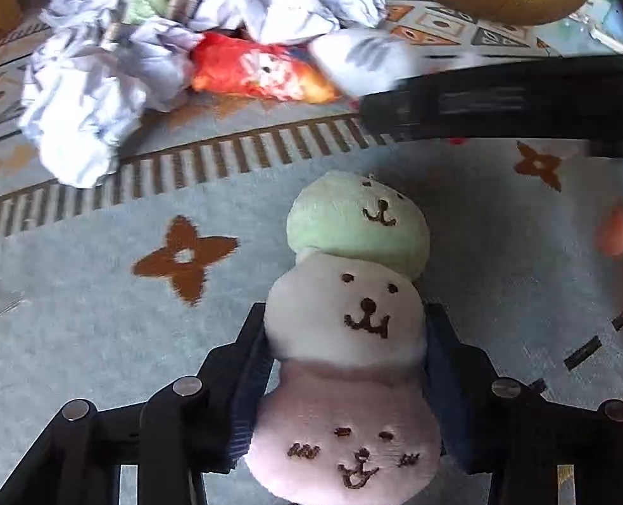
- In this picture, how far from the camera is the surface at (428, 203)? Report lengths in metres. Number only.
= 0.176
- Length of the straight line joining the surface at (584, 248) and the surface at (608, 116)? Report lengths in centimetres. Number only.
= 12.4
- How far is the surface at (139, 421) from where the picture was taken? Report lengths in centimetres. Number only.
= 7.4
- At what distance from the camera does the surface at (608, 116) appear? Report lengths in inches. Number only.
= 2.7
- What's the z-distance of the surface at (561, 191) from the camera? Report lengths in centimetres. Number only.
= 18.8
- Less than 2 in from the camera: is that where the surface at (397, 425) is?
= no
